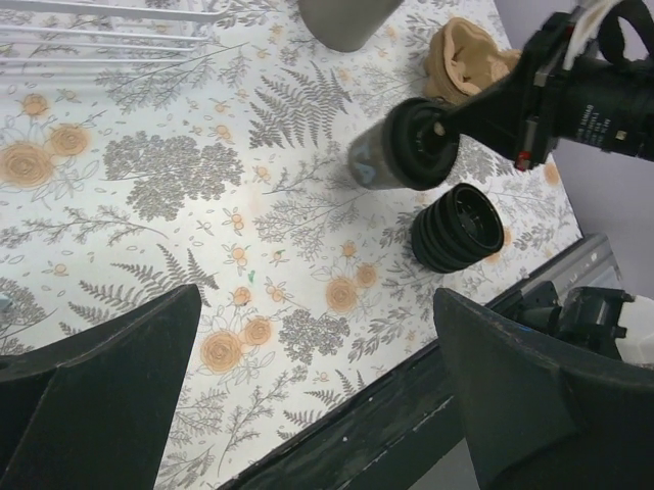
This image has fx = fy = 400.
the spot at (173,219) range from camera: 38.8 centimetres
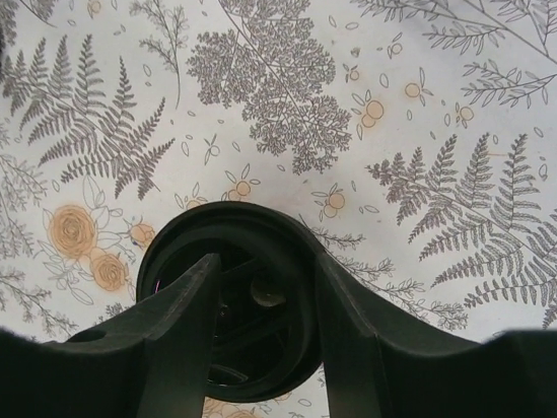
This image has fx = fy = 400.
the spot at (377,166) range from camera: 24.6 centimetres
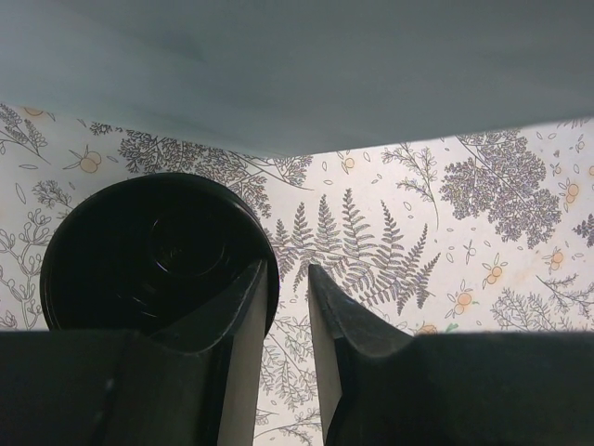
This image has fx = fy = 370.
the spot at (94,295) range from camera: 15.7 centimetres
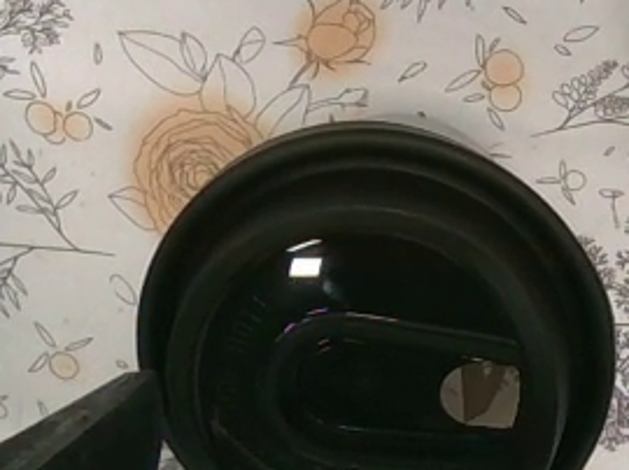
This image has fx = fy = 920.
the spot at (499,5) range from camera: 23.9 centimetres
